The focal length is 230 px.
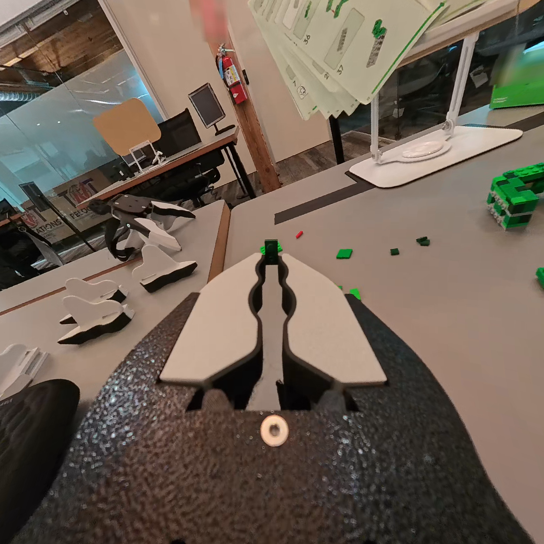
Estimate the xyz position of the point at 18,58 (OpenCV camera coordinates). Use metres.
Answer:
(-3.075, -2.591, 2.770)

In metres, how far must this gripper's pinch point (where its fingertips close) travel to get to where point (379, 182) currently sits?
0.346

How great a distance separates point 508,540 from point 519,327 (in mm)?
181

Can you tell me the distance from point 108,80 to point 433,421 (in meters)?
4.383

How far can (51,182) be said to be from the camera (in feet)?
11.570

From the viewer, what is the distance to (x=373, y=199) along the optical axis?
0.367 meters

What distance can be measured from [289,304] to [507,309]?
18.6 centimetres

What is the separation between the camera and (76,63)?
2.831m

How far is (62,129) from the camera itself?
3175 mm

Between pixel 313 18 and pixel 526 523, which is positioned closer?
pixel 526 523

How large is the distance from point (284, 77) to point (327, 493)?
456mm

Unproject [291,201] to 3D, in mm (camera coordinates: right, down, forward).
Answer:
(42, -150, 481)

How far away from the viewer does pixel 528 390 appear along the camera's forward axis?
135 millimetres

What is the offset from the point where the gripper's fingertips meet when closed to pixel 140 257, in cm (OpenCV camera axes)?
(-25.9, -1.9, 30.7)

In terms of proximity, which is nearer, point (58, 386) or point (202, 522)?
point (202, 522)

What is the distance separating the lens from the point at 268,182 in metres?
2.441

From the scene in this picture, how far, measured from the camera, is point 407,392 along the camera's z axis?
61mm

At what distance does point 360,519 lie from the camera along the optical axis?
0.039m

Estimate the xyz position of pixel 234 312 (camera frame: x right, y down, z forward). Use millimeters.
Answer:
(-14, 15, 85)

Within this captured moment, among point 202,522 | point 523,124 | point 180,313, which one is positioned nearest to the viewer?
point 202,522

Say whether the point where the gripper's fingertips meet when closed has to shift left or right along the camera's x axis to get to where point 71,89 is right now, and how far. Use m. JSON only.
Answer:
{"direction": "left", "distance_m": 2.594}

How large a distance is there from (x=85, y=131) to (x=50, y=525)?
4565 mm

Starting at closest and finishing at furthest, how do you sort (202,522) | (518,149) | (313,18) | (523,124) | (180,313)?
(202,522), (180,313), (313,18), (518,149), (523,124)

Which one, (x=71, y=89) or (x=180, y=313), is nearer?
(x=180, y=313)

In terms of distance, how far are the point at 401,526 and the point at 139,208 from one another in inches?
19.30

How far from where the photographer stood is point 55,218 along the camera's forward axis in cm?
386.9

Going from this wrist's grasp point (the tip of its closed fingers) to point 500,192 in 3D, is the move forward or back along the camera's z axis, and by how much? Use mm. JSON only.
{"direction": "forward", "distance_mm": 83}
